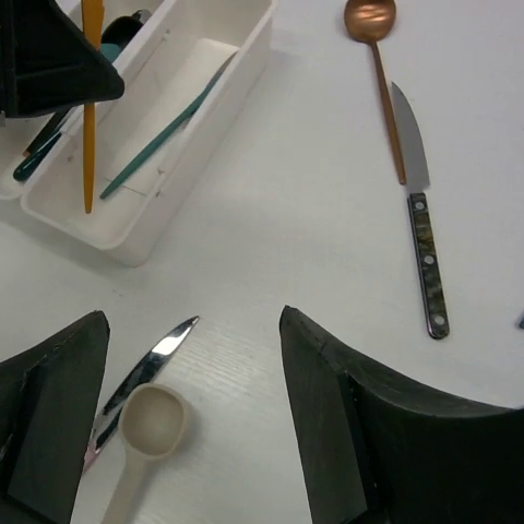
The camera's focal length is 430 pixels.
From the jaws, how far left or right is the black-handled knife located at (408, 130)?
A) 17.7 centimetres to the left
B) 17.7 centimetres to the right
B
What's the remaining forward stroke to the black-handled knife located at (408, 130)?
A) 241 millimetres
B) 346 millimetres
A
